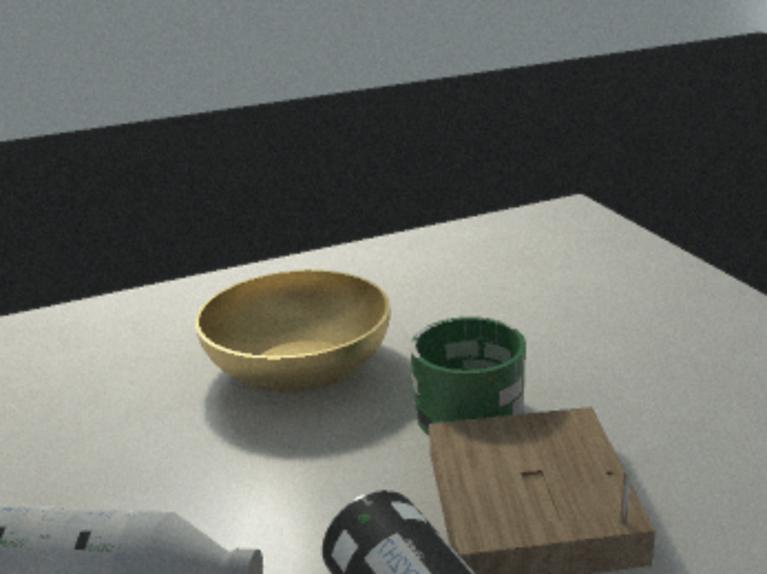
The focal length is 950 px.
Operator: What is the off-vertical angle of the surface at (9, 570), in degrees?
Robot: 35°
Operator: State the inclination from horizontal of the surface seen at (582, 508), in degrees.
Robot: 0°
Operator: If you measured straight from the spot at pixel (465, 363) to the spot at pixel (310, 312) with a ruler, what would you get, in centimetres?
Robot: 17.9 centimetres
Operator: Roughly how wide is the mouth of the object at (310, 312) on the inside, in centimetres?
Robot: 15.9 centimetres
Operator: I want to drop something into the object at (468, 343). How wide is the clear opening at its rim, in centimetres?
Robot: 8.2 centimetres
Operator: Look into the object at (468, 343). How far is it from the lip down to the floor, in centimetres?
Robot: 6.3 centimetres
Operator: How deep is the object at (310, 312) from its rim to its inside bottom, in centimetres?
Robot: 5.4 centimetres
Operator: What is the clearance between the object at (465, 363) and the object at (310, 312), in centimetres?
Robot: 4.2 centimetres
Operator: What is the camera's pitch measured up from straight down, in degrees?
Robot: 64°
